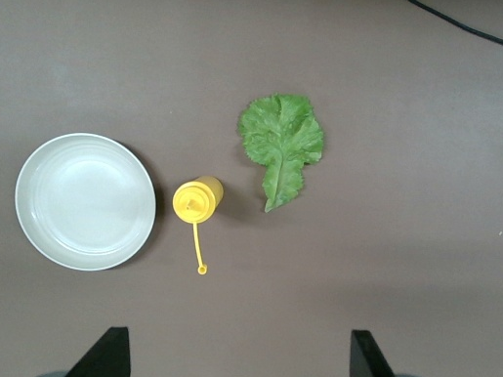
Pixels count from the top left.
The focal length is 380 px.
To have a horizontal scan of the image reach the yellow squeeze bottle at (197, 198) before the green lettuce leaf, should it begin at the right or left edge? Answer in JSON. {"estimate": "left"}
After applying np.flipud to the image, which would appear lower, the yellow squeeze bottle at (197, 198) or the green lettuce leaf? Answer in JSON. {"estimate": "the green lettuce leaf"}
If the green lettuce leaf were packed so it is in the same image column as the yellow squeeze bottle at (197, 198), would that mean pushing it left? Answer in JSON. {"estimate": "yes"}
